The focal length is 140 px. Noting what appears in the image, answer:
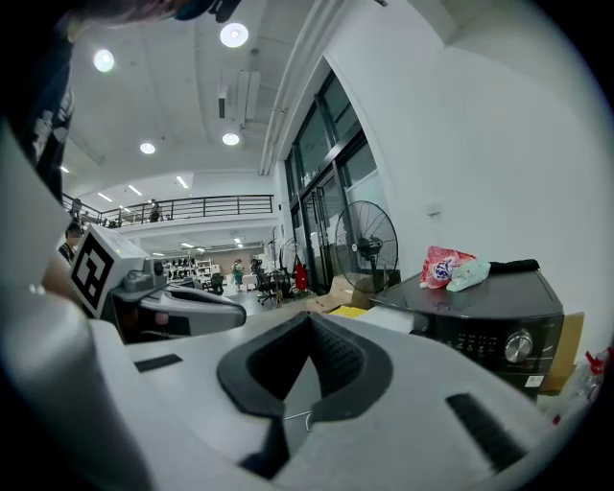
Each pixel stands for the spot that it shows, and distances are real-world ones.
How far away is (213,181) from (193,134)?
1.85 meters

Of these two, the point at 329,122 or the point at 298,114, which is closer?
the point at 329,122

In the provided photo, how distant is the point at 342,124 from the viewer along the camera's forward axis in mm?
2196

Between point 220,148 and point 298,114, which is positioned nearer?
point 298,114

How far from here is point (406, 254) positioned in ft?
3.53

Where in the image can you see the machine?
[484, 315]

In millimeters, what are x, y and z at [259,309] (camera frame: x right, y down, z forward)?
(-1067, 1479, 2894)

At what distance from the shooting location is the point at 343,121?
6.990ft

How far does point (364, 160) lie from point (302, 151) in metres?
2.57

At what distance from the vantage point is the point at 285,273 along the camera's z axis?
149.05 inches

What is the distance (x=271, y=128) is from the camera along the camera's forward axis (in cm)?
356.8

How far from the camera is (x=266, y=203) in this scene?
5.36 metres

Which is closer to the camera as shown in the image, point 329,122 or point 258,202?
point 329,122

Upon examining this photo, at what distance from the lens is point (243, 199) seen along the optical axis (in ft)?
16.63

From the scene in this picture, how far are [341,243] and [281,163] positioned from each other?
13.447 feet

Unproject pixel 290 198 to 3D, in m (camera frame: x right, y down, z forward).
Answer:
(-0.614, -1.463, 4.767)

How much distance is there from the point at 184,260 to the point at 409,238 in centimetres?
639.8

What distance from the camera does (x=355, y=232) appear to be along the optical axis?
2118 millimetres
